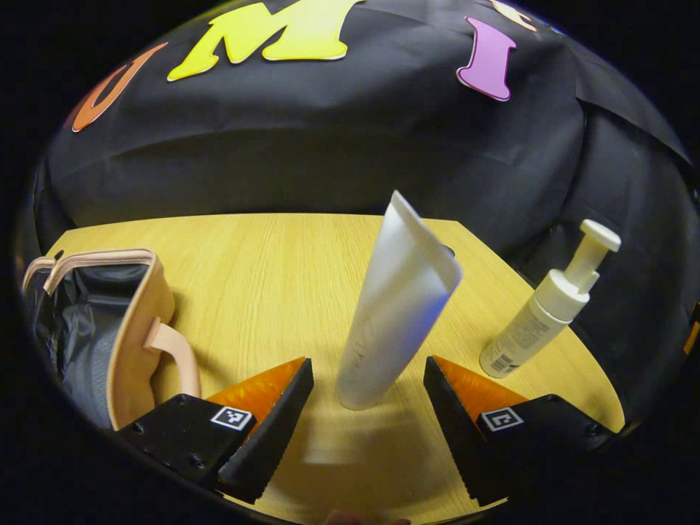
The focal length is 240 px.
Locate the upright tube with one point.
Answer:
(397, 306)

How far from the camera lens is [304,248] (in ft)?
1.079

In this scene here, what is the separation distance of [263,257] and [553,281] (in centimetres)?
32.3

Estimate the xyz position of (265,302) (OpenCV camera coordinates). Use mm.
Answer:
(-91, 48, 233)

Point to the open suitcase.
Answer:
[130,328]

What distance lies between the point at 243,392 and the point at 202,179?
0.388 m

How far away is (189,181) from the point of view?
1.029ft

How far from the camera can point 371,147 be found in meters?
0.350

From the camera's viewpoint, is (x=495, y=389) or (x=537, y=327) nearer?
(x=495, y=389)

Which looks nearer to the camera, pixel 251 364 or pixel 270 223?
pixel 251 364

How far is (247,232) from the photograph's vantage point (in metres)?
0.349

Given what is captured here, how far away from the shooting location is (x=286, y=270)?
0.282 m

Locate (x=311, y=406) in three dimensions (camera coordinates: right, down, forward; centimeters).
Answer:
(-3.3, 12.6, 14.5)

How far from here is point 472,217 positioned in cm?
48.2

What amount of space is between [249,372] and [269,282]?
12.5cm

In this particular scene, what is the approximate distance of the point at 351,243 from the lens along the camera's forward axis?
349 millimetres

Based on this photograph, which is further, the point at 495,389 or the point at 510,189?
the point at 510,189

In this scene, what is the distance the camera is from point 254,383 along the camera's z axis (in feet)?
0.335

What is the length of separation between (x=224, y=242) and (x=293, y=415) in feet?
1.002
